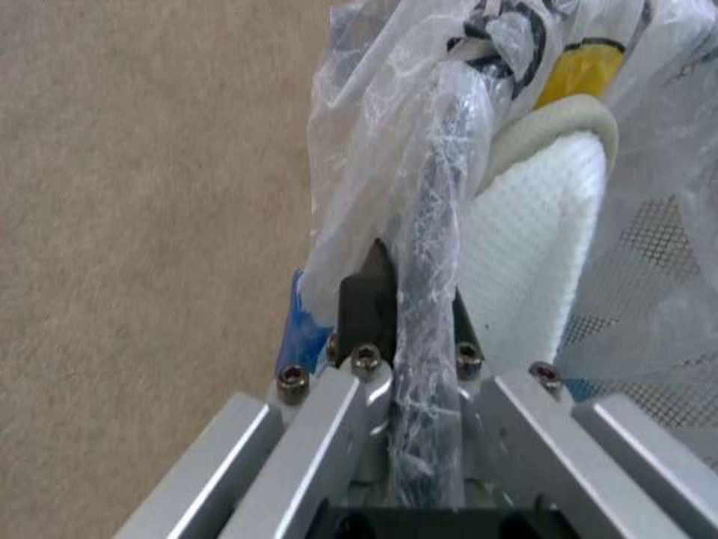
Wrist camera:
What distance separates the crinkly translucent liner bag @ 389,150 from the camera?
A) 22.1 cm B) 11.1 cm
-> B
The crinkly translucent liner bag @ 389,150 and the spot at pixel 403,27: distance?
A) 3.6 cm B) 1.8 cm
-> A
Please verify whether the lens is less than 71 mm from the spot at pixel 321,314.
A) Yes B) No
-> B
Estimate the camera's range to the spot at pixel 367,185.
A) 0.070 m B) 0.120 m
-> B
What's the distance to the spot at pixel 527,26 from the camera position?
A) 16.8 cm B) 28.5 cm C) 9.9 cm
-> C
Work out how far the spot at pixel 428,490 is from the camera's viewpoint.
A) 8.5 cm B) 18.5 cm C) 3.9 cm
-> A
